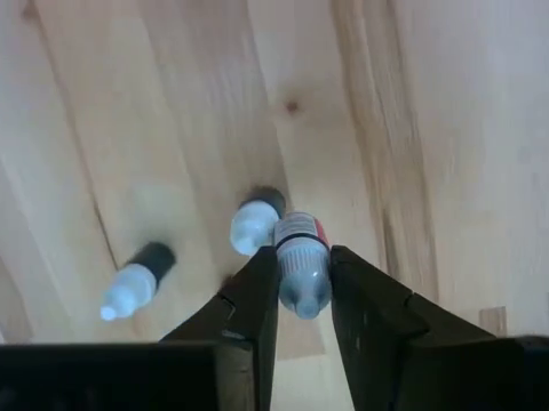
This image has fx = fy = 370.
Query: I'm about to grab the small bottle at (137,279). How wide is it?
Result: 1.7 centimeters
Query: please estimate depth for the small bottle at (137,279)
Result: 15.2 centimeters
